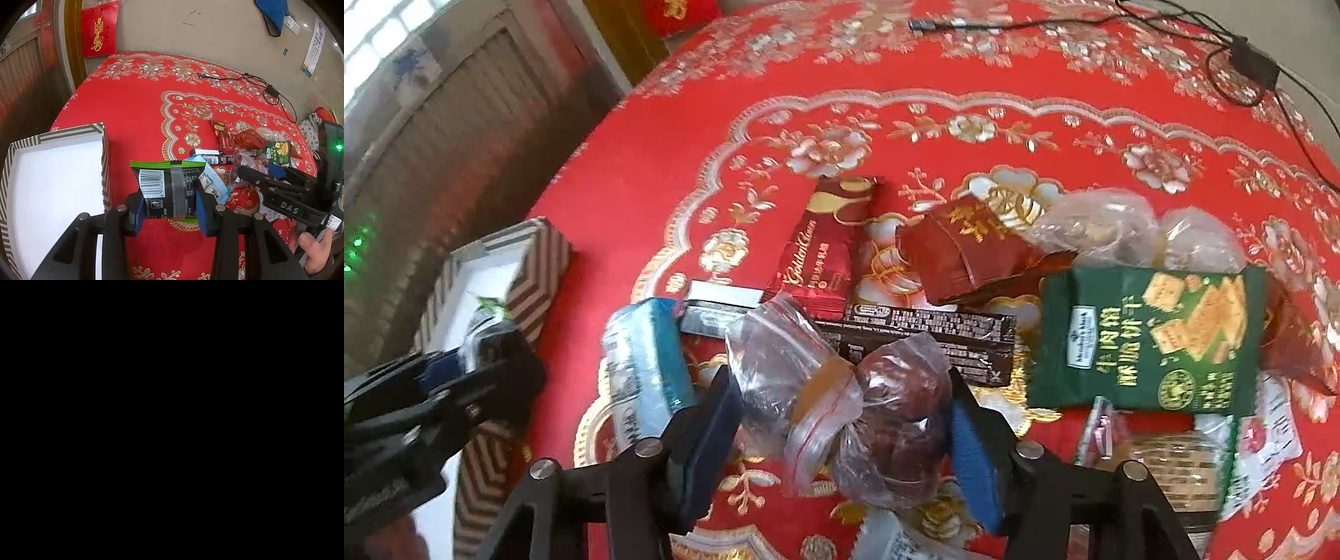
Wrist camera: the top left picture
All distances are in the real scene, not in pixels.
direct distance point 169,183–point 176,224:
8.3 centimetres
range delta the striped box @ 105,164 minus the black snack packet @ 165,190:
5.1 centimetres
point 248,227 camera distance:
6.1 centimetres
